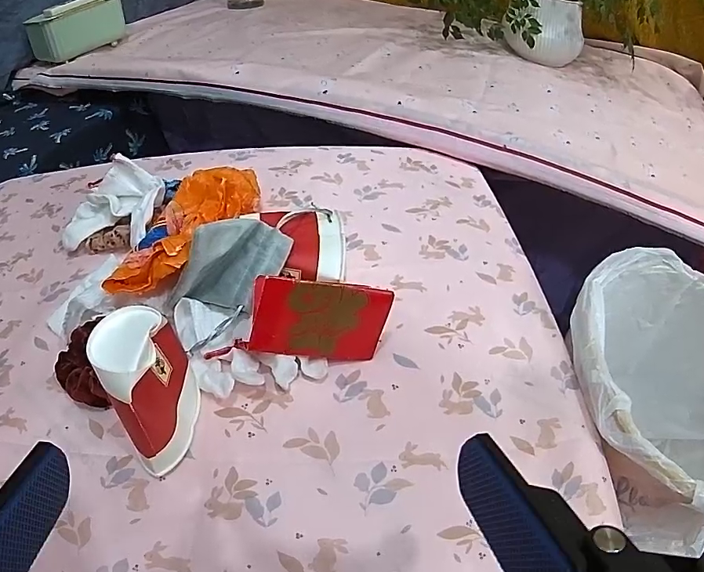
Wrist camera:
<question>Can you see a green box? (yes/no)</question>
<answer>yes</answer>
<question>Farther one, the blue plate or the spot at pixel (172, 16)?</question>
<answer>I don't see a blue plate.</answer>
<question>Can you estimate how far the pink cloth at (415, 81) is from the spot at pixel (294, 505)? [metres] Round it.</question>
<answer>0.60 metres</answer>
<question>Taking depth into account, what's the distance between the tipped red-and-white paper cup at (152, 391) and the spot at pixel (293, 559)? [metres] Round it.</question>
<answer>0.12 metres</answer>
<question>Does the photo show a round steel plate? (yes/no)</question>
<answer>no</answer>
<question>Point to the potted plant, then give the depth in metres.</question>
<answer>(544, 26), 0.73 metres</answer>
